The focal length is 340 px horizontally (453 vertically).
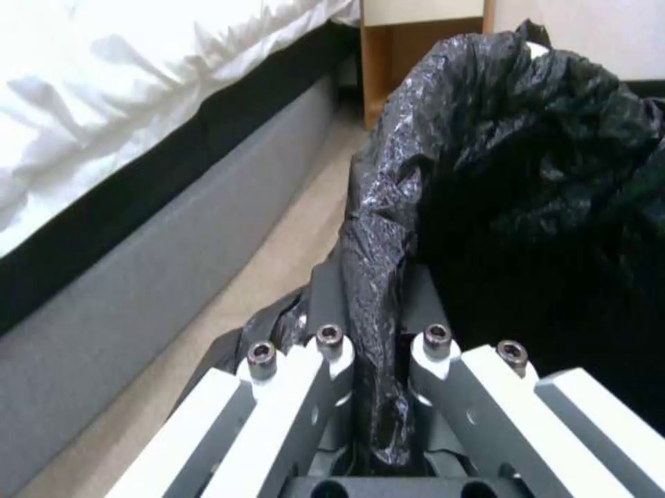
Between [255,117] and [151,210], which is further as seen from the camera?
[255,117]

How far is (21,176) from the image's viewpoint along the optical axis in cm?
36.3

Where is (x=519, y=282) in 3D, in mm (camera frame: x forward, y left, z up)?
(198, -108, -13)

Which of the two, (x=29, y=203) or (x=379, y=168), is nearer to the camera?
(x=379, y=168)

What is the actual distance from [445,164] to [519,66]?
4.5 cm

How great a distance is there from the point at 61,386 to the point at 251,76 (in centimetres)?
56.3

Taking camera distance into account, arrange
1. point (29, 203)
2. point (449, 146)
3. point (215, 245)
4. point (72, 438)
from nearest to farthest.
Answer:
1. point (449, 146)
2. point (29, 203)
3. point (72, 438)
4. point (215, 245)

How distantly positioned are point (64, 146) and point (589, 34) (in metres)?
1.48

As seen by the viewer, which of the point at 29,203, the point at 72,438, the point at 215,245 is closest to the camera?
the point at 29,203

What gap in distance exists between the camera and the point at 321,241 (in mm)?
827

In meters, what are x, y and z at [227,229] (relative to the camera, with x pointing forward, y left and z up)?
(0.736, 0.233, 0.036)

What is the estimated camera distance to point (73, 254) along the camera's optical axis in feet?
1.56

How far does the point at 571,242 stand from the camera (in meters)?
0.18

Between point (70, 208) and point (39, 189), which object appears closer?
point (39, 189)

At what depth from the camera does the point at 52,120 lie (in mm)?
392

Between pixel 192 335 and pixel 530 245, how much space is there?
622 mm

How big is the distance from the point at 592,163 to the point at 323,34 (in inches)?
40.09

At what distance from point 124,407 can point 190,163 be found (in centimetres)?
34.1

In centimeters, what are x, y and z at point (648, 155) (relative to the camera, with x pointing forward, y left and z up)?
(15.6, -14.5, 3.4)

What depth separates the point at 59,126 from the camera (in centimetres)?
40.1

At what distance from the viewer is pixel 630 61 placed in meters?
1.14

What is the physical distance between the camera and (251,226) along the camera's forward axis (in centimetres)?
81.0

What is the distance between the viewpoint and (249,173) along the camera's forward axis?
790 mm
